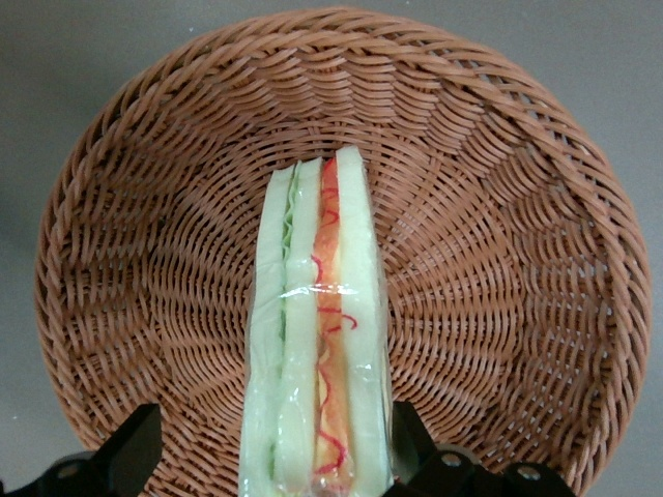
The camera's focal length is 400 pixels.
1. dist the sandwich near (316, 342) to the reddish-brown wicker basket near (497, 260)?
About 12.4 centimetres.
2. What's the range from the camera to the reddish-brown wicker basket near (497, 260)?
About 21.6 centimetres.
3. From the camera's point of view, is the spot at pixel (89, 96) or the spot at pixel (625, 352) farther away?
The spot at pixel (89, 96).
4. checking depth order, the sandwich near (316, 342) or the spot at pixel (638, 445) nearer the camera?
The sandwich near (316, 342).
